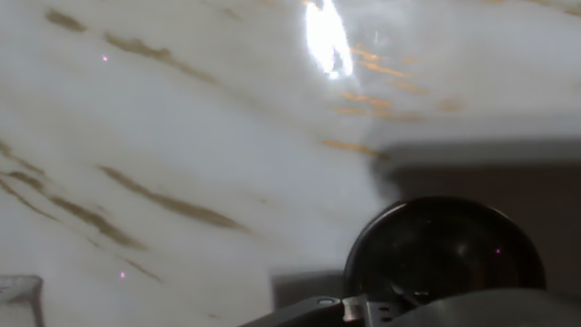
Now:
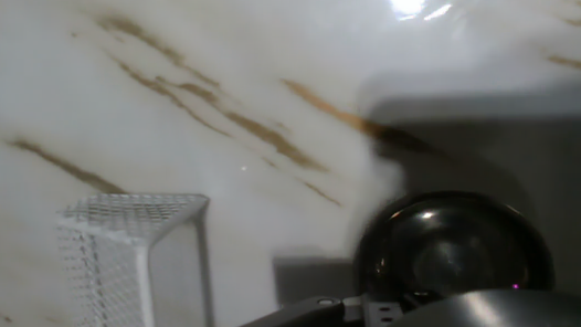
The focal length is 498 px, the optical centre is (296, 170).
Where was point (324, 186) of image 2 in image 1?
[144, 263]
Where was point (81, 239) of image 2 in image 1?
out of view
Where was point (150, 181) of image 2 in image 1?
out of view
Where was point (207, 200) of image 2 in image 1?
[39, 281]
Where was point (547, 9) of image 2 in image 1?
[316, 101]
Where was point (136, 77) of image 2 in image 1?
out of view
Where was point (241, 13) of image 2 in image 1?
[58, 108]
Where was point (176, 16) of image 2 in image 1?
[2, 112]
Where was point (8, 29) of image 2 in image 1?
out of view
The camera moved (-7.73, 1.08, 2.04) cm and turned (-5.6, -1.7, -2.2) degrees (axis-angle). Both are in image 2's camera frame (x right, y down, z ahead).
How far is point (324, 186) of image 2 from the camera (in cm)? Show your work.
Same point in image 1: (144, 263)
Lens distortion: small
With the camera's turn undone = (144, 263) rotated by (5.6, 1.7, 2.2) degrees = (159, 207)
Disparity in x = 159 - 324 = -165 px
Pixels from centre = 159 - 296 = -137 px
Depth = (focal length * move right - pixels from centre * move ahead) / disparity = (498 * (-7.73) - (-137) * 2.04) / (-165) = (-3849.54 - (-279.48)) / (-165) = -3570.06 / (-165) = 21.6 cm
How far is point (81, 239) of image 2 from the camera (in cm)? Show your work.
Same point in image 1: out of view, so can't triangulate
Depth by eye ≈ 24.7 cm
